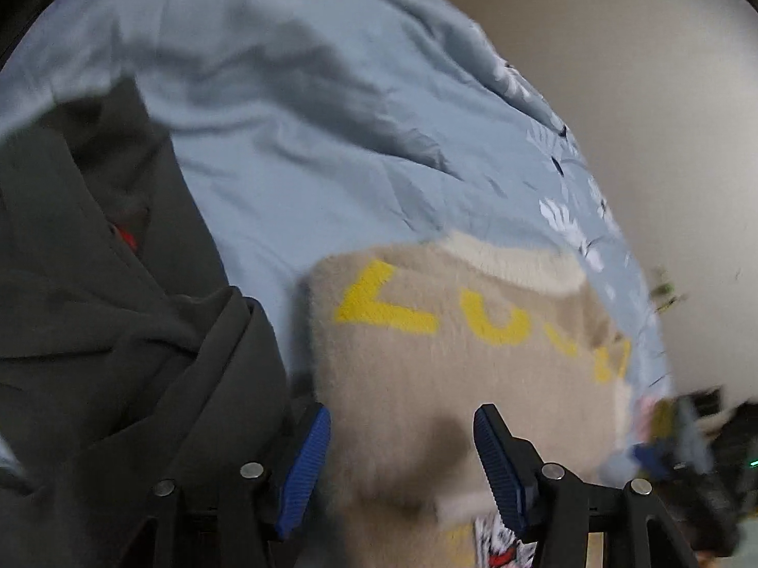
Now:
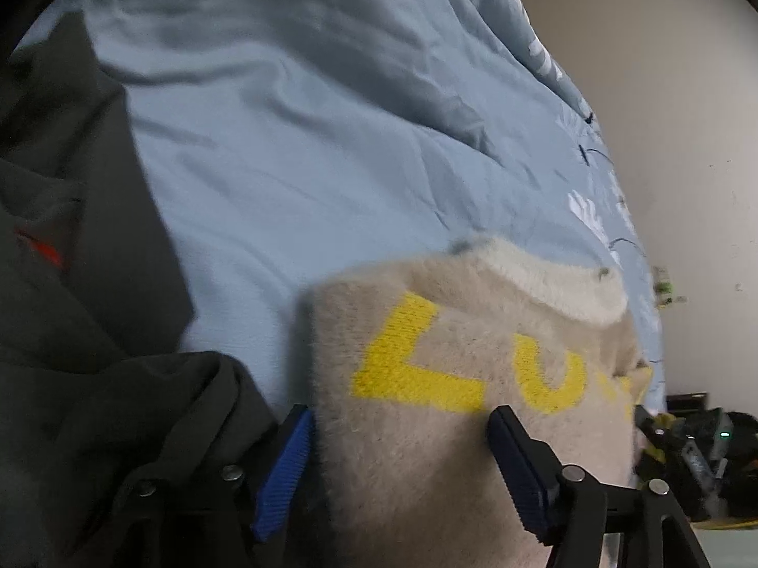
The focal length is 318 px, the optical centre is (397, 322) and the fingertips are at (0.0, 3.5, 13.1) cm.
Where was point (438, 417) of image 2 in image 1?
[397, 333]
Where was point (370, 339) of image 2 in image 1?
[347, 286]
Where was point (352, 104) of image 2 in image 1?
[333, 144]
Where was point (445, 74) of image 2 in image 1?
[403, 113]
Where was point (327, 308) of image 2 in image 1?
[319, 272]
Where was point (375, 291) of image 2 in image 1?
[351, 258]
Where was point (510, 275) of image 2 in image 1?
[464, 256]
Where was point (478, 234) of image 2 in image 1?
[440, 232]
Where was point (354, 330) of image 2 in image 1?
[337, 282]
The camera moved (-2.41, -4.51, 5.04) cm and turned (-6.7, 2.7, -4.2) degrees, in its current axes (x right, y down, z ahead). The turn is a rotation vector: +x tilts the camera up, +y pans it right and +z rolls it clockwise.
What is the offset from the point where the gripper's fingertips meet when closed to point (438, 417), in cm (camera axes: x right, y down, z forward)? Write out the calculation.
Same point in image 1: (397, 333)
Lens distortion: small
With the camera's turn undone = (397, 333) rotated by (6.7, -2.7, 4.2) degrees = (383, 295)
Disparity in y = 295 - 417 = -122 px
Pixels from centre = 295 - 322 = -27 px
Depth = (focal length * move down - pixels from centre * move ahead) / disparity = (318 * (-4.51) - (-27) * 5.04) / (-122) = (-1434.18 - (-136.08)) / (-122) = -1298.1 / (-122) = 10.6 cm
Right of the camera = (x - centre x) * depth / focal length = (438 - 397) * 10.6 / 318 = 1.4 cm
Down from the camera = (y - centre y) * depth / focal length = (417 - 322) * 10.6 / 318 = 3.2 cm
From the fingertips = (right, down, depth) - fingertips = (1.4, 3.2, 10.6) - (0.0, 3.5, 13.1) = (1.4, -0.3, -2.5) cm
Between the fingers? yes
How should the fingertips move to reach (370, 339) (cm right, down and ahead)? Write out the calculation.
Same point in image 1: (347, 286)
Lens distortion: small
With the camera's turn undone = (347, 286) rotated by (6.7, -2.7, 4.2) degrees = (335, 243)
Disparity in y = 243 - 339 = -96 px
Pixels from centre = 243 - 322 = -79 px
Depth = (focal length * move down - pixels from centre * move ahead) / disparity = (318 * (-4.51) - (-79) * 5.04) / (-96) = (-1434.18 - (-398.16)) / (-96) = -1036.02 / (-96) = 10.8 cm
Right of the camera = (x - centre x) * depth / focal length = (370 - 397) * 10.8 / 318 = -0.9 cm
Down from the camera = (y - centre y) * depth / focal length = (339 - 322) * 10.8 / 318 = 0.6 cm
From the fingertips = (right, down, depth) - fingertips = (-0.9, 0.6, 10.8) - (0.0, 3.5, 13.1) = (-0.9, -2.9, -2.3) cm
Between the fingers? no
